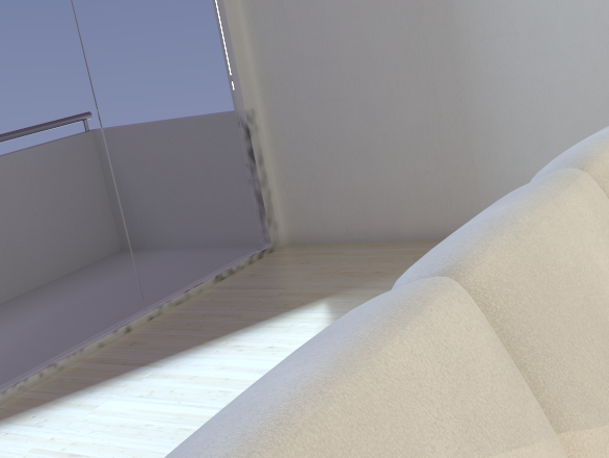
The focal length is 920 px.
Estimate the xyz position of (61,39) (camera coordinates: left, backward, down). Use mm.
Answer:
(1008, -3840, -787)

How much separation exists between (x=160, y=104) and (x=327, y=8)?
964mm

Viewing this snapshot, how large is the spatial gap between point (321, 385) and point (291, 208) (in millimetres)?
4188

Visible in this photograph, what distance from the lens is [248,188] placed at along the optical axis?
16.1 feet

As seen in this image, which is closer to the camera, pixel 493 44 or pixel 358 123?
pixel 493 44

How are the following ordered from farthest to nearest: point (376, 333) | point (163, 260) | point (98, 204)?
point (163, 260) → point (98, 204) → point (376, 333)

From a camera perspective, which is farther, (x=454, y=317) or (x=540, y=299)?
(x=540, y=299)

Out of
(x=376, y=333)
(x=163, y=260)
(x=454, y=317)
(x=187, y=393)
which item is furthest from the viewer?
(x=163, y=260)

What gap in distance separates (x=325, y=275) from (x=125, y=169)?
1052 millimetres

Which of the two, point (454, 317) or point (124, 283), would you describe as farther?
point (124, 283)

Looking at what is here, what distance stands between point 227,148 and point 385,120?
83 centimetres

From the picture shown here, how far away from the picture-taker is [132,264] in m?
4.14

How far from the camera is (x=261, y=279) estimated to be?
4.50m

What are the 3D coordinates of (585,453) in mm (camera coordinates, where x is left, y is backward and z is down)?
(-353, -1152, 281)

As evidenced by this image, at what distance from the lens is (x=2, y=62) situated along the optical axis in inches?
141

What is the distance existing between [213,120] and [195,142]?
188mm

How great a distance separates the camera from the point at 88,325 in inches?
154

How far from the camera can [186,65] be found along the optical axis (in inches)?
177

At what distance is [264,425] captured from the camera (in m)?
0.79

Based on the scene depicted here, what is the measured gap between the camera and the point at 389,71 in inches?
177

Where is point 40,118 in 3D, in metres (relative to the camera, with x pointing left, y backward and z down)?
(1.07, -3.73, -0.45)

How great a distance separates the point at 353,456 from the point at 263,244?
4.19 meters

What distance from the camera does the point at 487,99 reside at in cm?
427
